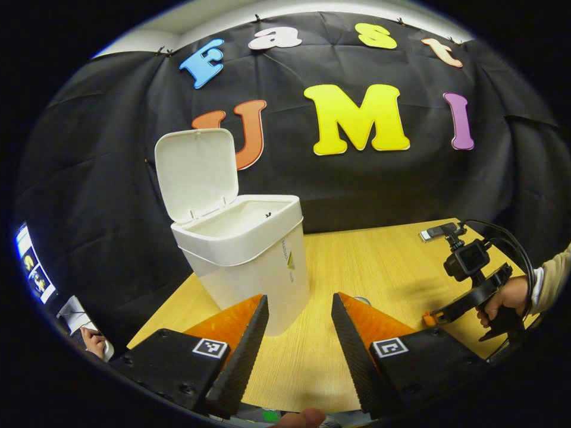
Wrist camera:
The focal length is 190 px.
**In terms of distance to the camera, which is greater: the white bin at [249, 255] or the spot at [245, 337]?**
white bin at [249, 255]

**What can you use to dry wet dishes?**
A clean dish towel

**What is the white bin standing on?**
A wooden table

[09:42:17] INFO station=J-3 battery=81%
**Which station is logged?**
The logged station is J-3.

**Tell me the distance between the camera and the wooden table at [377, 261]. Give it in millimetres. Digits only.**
485

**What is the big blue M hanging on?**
The big M is yellow, not blue, and it hangs on a black curtain.

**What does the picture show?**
A white bin with its lid up stands on a wooden table in front of a black curtain with colorful letters, with gripper jaws in the foreground and a hand holding a device at the right.

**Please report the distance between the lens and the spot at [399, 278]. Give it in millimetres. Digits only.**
393

